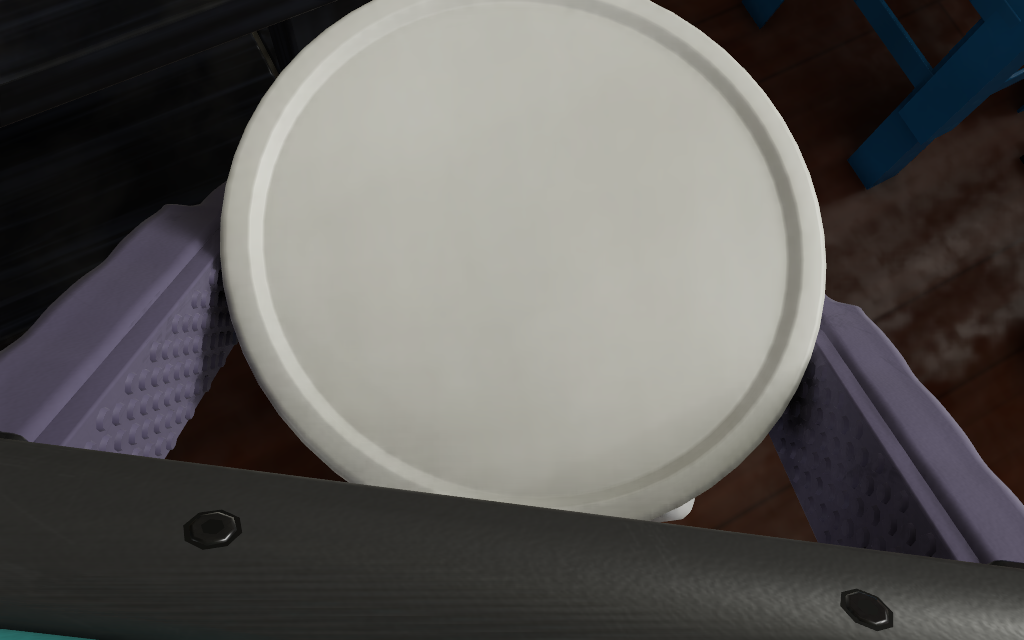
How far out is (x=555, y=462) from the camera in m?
0.137

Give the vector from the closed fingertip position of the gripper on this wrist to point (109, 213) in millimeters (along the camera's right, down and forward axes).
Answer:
(-232, -38, 270)

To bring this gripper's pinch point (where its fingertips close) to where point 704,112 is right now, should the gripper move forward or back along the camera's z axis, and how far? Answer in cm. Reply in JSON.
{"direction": "back", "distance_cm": 4.9}

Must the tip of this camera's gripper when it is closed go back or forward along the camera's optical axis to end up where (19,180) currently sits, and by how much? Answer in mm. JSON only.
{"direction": "forward", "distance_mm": 270}

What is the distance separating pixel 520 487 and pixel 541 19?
0.089 meters

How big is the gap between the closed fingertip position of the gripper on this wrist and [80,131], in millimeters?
390

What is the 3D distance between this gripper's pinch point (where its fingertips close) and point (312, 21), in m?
0.166

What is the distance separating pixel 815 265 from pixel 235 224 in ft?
0.337

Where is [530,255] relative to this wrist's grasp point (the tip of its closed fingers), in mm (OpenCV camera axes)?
(3, 11, -60)

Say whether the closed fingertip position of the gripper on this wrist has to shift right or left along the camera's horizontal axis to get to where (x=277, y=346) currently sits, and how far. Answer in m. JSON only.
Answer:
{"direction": "left", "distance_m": 0.039}

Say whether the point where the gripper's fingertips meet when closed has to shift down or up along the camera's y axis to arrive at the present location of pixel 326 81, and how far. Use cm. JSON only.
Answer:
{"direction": "up", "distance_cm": 2.1}

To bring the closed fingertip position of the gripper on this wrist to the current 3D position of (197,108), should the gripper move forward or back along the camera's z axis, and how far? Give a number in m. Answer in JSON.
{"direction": "forward", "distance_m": 0.293}

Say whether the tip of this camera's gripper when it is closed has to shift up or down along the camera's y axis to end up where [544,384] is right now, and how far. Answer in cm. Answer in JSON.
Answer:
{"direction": "down", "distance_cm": 3.4}

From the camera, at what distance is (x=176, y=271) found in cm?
13.3

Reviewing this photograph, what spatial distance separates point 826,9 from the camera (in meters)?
1.216

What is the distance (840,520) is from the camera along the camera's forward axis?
130 mm

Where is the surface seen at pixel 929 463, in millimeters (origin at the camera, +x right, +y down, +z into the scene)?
(59, 20, 118)

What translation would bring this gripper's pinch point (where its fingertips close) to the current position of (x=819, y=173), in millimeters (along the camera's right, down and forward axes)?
(423, -179, 933)

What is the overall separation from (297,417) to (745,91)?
0.102m

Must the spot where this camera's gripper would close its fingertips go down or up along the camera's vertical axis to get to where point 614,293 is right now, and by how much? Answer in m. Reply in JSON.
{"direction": "down", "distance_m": 0.018}
